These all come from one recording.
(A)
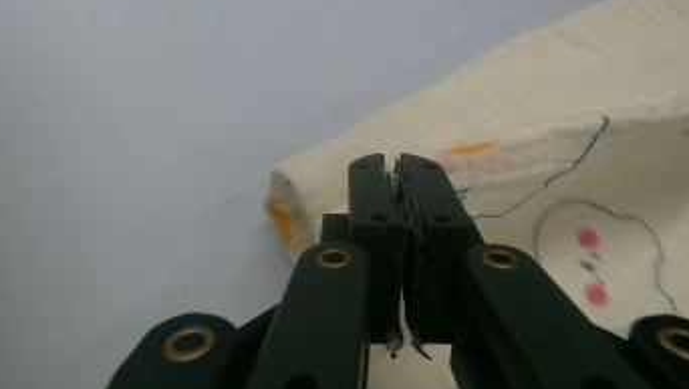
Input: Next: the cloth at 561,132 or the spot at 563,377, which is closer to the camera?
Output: the spot at 563,377
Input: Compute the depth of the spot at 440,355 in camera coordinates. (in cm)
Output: 13.8 cm
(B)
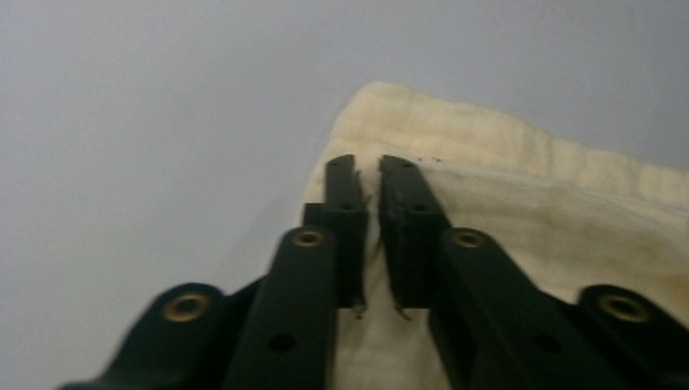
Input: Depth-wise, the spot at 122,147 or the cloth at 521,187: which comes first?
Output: the cloth at 521,187
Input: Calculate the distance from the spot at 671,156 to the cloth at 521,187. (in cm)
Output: 7.5 cm
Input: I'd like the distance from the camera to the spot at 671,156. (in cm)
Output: 12.8 cm
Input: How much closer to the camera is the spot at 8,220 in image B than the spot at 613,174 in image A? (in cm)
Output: 6.1 cm
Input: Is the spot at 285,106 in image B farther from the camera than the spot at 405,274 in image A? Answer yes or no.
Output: yes
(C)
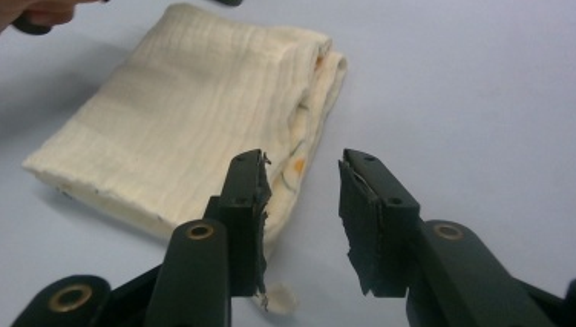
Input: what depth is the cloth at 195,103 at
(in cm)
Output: 20.5 cm
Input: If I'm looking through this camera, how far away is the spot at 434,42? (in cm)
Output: 22.5 cm
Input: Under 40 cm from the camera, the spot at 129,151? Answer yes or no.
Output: yes
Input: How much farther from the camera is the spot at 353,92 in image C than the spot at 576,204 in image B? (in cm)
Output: 11.0 cm
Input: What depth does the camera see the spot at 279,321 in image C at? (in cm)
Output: 14.3 cm
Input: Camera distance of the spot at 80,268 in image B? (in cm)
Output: 11.1 cm
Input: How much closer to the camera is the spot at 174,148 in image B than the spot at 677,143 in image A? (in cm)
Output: 5.9 cm
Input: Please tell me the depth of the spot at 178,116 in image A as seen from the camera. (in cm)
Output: 19.8 cm
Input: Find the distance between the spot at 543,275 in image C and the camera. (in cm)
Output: 14.0 cm
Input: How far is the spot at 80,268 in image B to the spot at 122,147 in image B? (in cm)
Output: 4.5 cm
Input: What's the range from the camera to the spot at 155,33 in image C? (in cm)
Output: 22.6 cm
